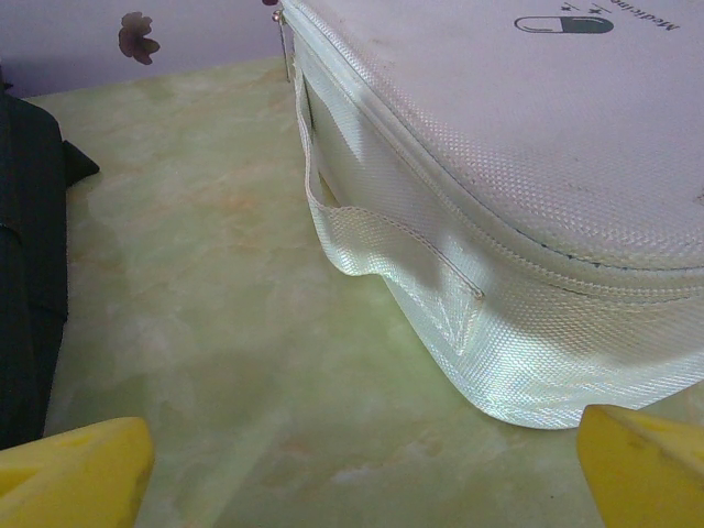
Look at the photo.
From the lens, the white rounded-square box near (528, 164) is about 11cm away.
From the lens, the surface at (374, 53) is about 16cm away.
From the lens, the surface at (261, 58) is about 39cm away.
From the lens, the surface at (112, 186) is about 27cm away.
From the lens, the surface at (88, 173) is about 27cm away.
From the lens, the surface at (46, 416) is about 17cm away.
